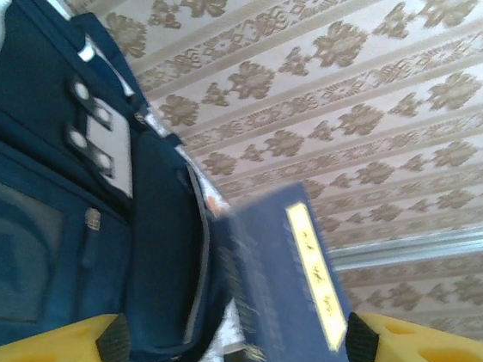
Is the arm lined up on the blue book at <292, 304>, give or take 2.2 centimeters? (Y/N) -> N
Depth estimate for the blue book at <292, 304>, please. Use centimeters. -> 16.9
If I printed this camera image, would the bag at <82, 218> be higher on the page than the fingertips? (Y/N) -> Y
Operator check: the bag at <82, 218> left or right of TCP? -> left
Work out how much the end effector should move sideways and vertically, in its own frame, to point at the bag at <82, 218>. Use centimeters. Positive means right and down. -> (-11.5, 4.7)
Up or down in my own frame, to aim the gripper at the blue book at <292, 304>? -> down
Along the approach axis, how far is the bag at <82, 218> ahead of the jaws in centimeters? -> 15.4
